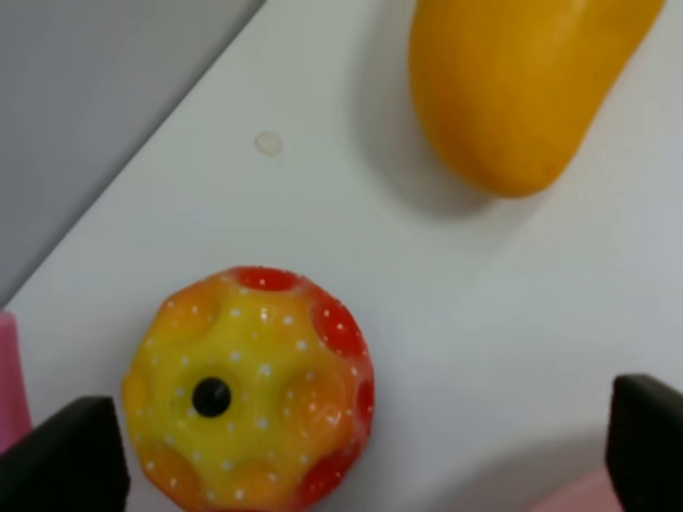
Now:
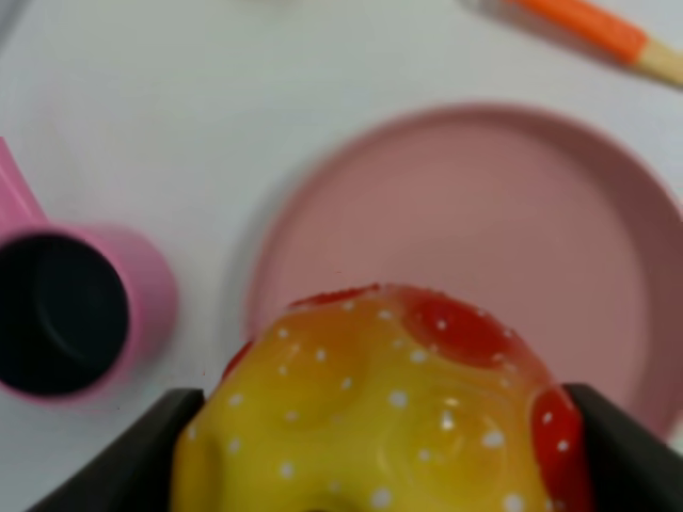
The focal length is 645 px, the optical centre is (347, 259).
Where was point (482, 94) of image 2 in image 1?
out of view
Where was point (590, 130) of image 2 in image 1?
out of view
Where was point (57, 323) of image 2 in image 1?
out of view
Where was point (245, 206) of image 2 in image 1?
out of view
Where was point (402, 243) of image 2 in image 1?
out of view
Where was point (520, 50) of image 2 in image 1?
out of view
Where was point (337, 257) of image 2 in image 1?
out of view
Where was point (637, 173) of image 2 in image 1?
out of view
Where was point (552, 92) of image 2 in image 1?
out of view
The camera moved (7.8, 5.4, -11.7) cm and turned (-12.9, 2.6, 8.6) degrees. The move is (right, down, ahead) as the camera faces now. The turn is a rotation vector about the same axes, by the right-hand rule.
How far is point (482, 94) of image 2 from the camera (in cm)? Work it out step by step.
Match in image 1: out of view, so can't triangulate
Depth by eye: about 28.3 cm
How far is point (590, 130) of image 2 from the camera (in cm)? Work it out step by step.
Match in image 1: out of view, so can't triangulate
Depth by eye: about 27.7 cm
